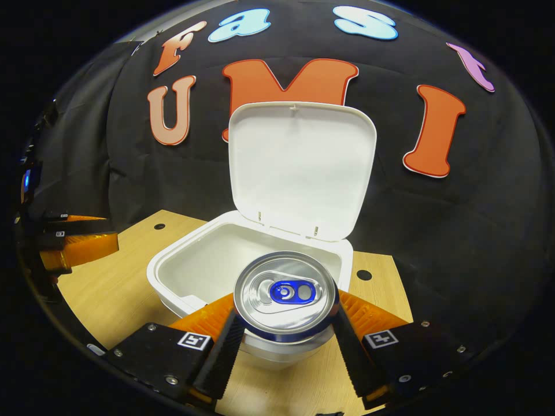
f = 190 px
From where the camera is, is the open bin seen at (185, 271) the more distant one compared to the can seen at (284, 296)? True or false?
True.
